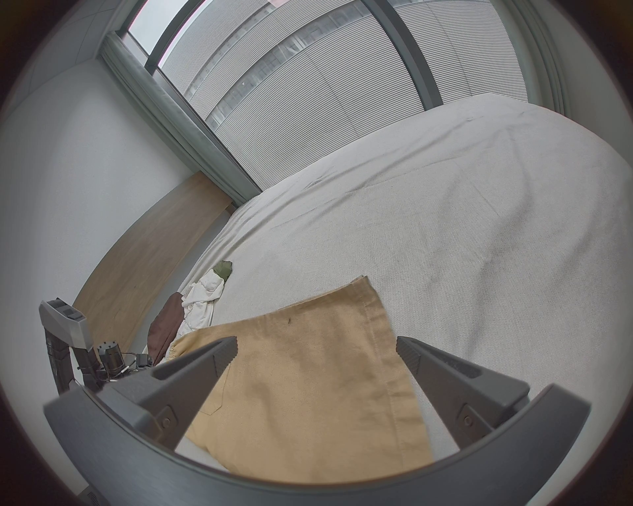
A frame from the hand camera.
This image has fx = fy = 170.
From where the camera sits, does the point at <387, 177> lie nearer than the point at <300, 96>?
Yes.
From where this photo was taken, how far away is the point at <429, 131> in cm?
I'd estimate 42.0 cm.
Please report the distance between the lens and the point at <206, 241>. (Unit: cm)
Estimated at 112.7 cm.
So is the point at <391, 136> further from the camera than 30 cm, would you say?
Yes.
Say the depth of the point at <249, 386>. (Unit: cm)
Depth: 19.5 cm.
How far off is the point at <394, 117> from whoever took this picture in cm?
Roughly 78.8 cm from the viewpoint.
